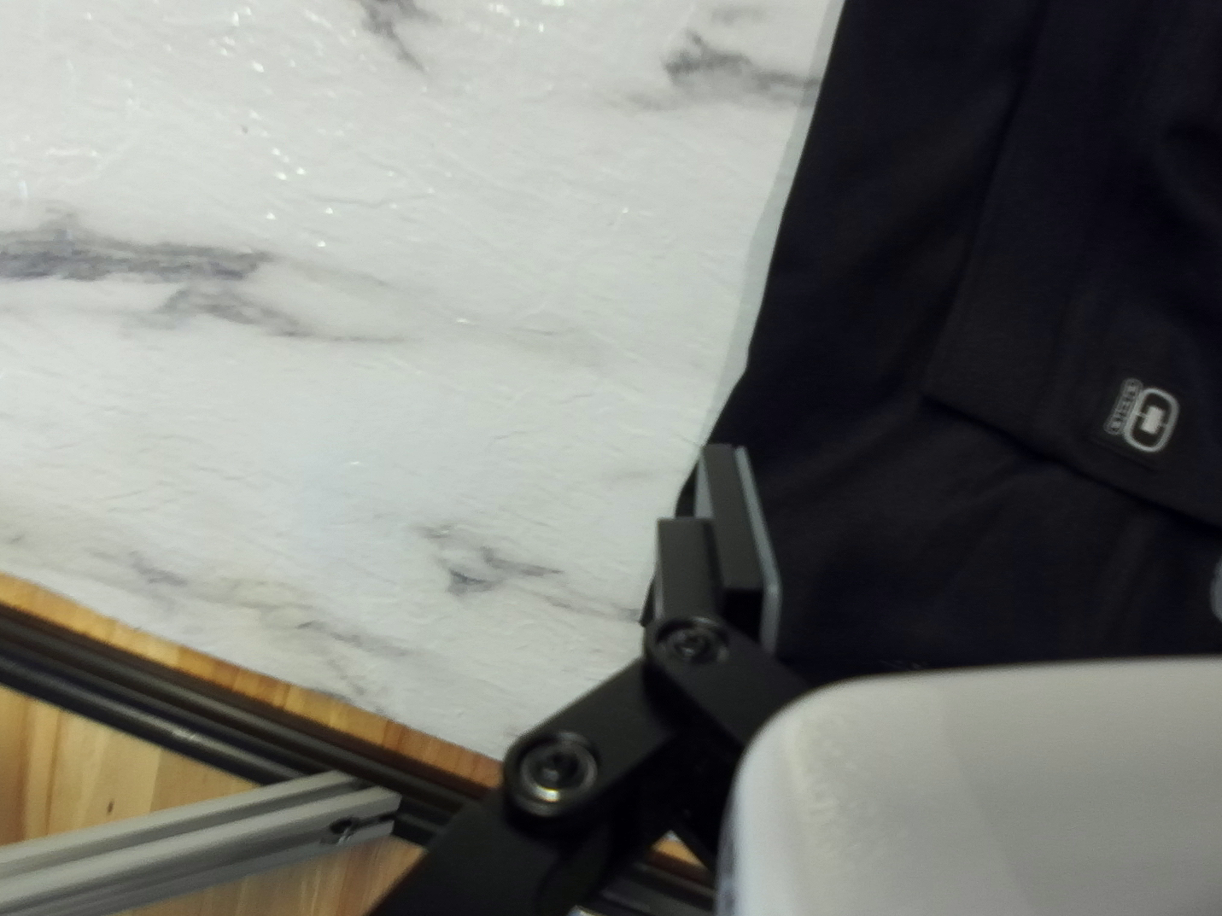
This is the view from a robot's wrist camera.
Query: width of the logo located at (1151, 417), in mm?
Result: approximately 16 millimetres
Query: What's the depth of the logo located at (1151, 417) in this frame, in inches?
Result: approximately 9.1 inches
